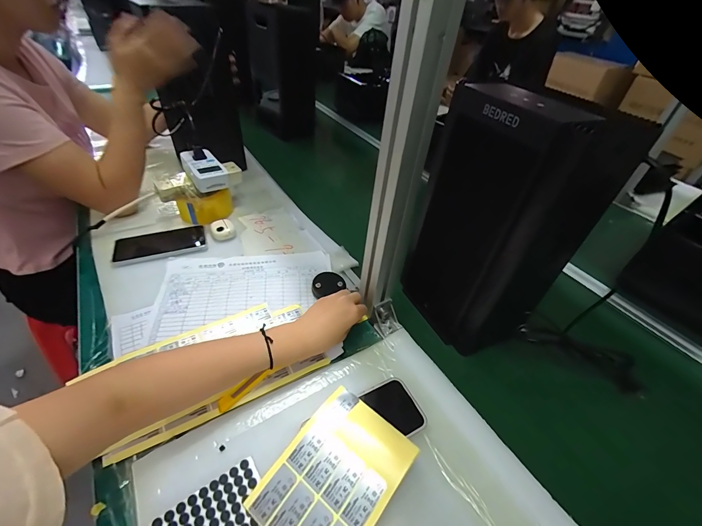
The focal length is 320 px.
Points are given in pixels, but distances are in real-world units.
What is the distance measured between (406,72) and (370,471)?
41.3 centimetres

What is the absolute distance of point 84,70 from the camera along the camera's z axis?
1.93 metres

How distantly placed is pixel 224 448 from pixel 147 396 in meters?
0.12

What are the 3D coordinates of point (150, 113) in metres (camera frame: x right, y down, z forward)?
(-0.408, -0.305, 0.655)

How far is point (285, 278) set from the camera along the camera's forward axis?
58.3 cm

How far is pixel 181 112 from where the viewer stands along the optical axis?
64.3 cm

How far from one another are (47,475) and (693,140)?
2.92 meters

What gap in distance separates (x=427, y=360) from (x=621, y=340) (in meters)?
0.28

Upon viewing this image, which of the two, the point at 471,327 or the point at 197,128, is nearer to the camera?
the point at 471,327

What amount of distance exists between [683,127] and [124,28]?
2695mm

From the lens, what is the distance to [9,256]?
0.70 metres

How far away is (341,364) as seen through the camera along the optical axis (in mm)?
474

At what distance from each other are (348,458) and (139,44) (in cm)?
79.3

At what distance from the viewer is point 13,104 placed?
0.55 metres

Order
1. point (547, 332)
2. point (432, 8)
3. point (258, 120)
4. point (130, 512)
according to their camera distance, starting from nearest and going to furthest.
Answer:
point (432, 8), point (130, 512), point (547, 332), point (258, 120)

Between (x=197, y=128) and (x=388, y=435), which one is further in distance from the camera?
(x=197, y=128)

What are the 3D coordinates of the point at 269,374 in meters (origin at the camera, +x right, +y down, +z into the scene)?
(-0.115, 0.158, 0.457)

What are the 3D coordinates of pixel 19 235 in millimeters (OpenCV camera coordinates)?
(-707, -59, 687)

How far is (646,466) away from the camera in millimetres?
481

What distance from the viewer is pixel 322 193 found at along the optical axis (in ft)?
5.11

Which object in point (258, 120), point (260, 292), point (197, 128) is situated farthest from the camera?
point (258, 120)

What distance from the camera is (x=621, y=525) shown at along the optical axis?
1.546 ft

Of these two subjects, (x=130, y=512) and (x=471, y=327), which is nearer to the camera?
(x=130, y=512)
